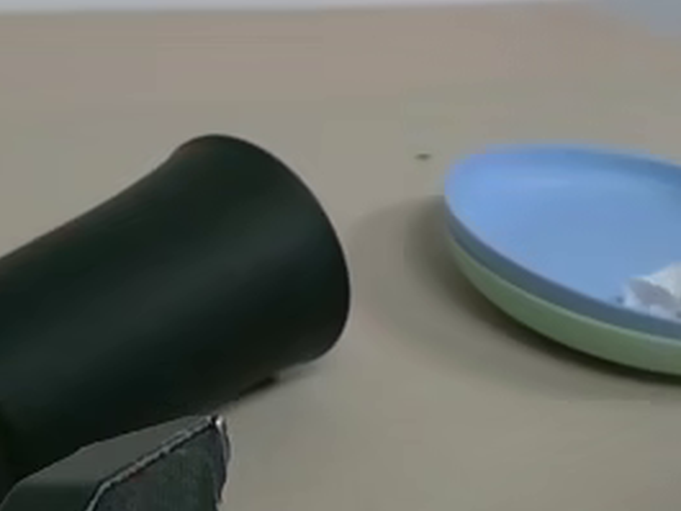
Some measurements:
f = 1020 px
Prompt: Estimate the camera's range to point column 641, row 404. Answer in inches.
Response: Estimated at 13.7in.

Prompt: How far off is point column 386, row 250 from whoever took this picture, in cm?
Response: I'd say 43.2cm.

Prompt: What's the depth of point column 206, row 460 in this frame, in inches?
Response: 3.9in.

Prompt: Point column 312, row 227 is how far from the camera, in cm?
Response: Close to 30.5cm.

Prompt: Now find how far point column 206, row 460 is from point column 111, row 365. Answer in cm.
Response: 16.2cm or so.

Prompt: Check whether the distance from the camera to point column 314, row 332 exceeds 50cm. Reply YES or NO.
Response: NO

